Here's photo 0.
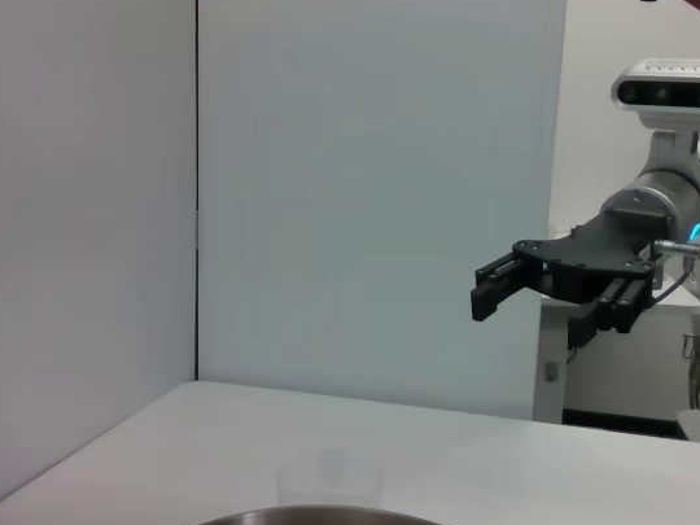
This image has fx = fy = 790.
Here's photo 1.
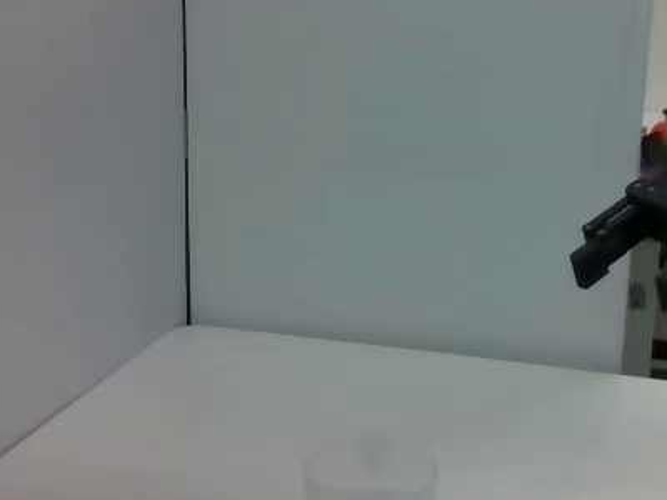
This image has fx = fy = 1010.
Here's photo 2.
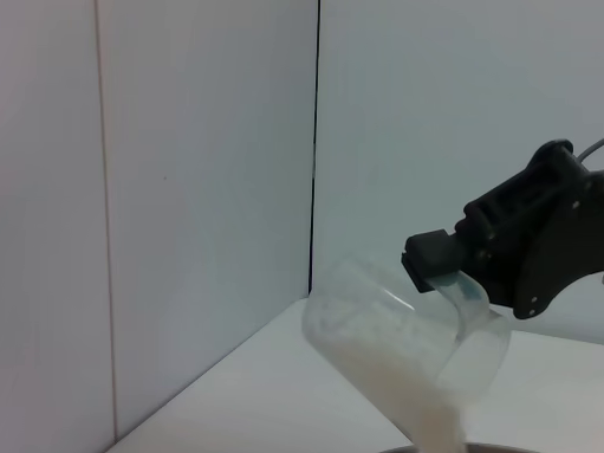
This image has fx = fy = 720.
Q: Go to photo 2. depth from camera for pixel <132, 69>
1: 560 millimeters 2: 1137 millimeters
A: 1
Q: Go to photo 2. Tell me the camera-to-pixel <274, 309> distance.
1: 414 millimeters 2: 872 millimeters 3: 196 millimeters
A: 2
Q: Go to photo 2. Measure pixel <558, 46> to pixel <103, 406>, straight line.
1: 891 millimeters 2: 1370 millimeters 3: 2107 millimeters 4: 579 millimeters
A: 4
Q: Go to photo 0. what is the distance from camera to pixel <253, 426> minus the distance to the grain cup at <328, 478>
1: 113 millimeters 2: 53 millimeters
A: 1
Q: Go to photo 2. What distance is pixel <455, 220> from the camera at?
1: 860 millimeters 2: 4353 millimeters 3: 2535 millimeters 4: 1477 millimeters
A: 1
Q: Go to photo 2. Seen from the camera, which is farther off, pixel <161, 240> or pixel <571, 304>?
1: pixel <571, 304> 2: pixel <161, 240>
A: 1
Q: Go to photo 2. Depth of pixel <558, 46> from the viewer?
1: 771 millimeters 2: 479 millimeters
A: 1
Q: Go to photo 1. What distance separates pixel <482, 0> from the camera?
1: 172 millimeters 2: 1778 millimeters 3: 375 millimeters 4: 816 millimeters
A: 4
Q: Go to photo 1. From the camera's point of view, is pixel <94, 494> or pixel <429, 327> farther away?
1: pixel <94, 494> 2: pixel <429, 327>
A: 2
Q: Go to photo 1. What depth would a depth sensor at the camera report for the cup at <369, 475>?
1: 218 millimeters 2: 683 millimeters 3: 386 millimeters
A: 2
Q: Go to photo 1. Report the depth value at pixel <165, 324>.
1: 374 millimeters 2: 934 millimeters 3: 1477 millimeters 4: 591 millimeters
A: 2
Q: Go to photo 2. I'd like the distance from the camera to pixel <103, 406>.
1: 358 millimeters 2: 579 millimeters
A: 2
